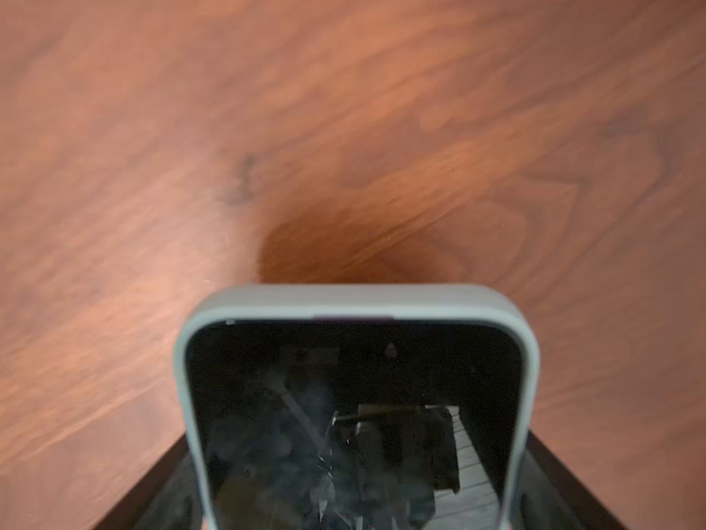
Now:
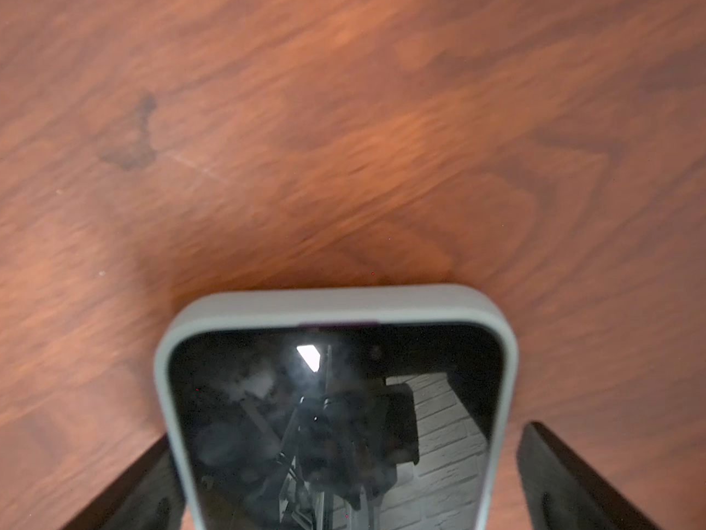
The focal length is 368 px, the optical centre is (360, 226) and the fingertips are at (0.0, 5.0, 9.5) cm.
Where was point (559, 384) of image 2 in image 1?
[560, 373]
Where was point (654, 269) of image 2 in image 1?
[629, 272]
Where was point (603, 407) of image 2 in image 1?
[603, 394]
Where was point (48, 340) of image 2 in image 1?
[164, 334]
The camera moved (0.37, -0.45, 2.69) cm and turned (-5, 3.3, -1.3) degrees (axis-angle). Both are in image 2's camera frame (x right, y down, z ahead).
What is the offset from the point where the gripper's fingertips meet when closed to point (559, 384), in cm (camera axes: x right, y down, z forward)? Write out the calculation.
Same point in image 1: (560, 373)
Lens distortion: small
Without the rotation = (560, 373) rotated by (5, -3.3, 1.3) degrees = (525, 337)
Shift in y = 337 - 384 = -47 px
Pixels from centre = 337 - 226 = 111 px
Depth = (focal length * move down - pixels from centre * move ahead) / shift = (368 * (-0.45) - 111 * 2.69) / (-47) = (-165.6 - 298.59) / (-47) = -464.19 / (-47) = 9.9 cm
Right of the camera ≈ 5.3 cm
Down from the camera ≈ 4.0 cm
From the fingertips = (right, down, depth) - fingertips = (5.3, 4.0, 9.9) - (0.0, 5.0, 9.5) = (5.3, -1.0, 0.4) cm
Would the fingertips close on that exact spot? no
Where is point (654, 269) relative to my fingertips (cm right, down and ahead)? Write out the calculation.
Same point in image 1: (629, 272)
Lens distortion: small
Without the rotation = (629, 272) rotated by (5, -3.3, 1.3) degrees = (595, 244)
Shift in x = 595 - 654 = -59 px
Pixels from centre = 595 - 360 = 235 px
Depth = (focal length * move right - pixels from centre * move ahead) / shift = (368 * 0.37 - 235 * 2.69) / (-59) = (136.16 - 632.15) / (-59) = -495.99 / (-59) = 8.4 cm
Right of the camera = (x - centre x) * depth / focal length = (654 - 360) * 8.4 / 368 = 6.7 cm
Down from the camera = (y - centre y) * depth / focal length = (269 - 226) * 8.4 / 368 = 1.0 cm
From the fingertips = (right, down, depth) - fingertips = (6.7, 1.0, 8.4) - (0.0, 5.0, 9.5) = (6.7, -4.0, -1.1) cm
Would the fingertips close on that exact spot? no
